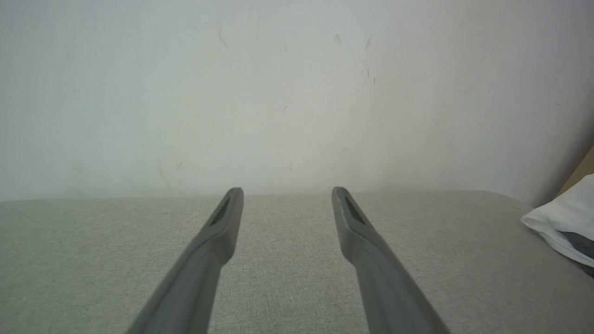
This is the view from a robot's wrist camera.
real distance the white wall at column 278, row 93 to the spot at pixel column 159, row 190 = 31cm.
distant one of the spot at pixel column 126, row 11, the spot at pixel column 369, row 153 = The spot at pixel column 369, row 153.
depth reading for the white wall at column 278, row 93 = 43cm.
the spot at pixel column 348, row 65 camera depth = 44cm.
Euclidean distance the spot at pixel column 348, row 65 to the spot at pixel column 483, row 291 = 40cm.
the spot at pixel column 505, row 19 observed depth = 48cm.
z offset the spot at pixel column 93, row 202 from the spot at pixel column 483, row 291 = 8cm.
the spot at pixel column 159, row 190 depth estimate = 46cm.
